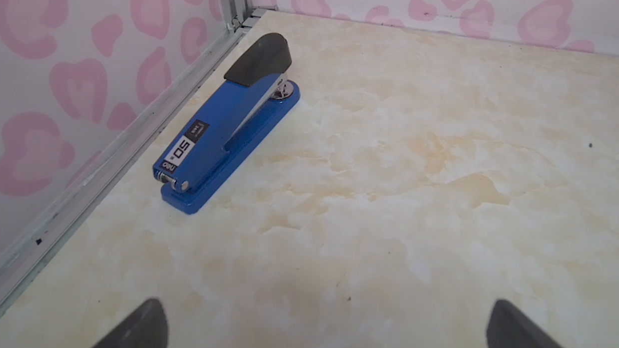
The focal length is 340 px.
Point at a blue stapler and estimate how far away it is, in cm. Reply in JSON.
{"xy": [251, 101], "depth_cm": 26.9}
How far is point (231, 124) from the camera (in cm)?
25.5
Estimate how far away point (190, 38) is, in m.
0.440
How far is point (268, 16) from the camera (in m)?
0.447
